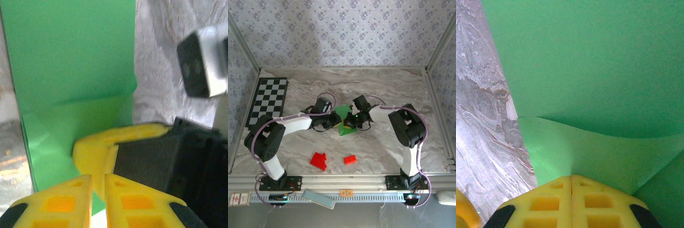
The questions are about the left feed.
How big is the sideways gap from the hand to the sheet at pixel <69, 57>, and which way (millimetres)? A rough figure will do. About 17 mm to the left, I think.
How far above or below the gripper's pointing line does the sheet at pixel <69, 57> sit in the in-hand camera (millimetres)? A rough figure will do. Move 54 mm up.
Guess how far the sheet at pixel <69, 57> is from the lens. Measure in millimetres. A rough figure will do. It's 114 mm away.
